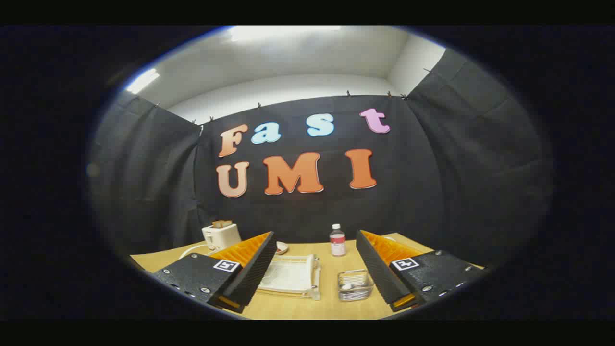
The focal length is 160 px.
distance from the pale round plate at x=284, y=247 to the white plastic dish rack at x=294, y=274 is roughly 28.4 cm
Looking through the camera, the pale round plate at x=284, y=247 is about 71.7 cm away.
The point at x=413, y=226 lies at roughly 77.4 cm from the camera.
The camera is separated from the point at x=226, y=156 by 100.9 cm.
From the viewpoint of this photo, the point at x=229, y=145 is 102.0 cm away.
In the comparison between the point at x=412, y=181 and the white plastic dish rack at x=294, y=274, the closer to the camera is the white plastic dish rack at x=294, y=274.
The distance from the camera to the point at x=247, y=97 comes out to 127.1 cm.
From the viewpoint of this photo, the point at x=230, y=136 is 103.0 cm away.
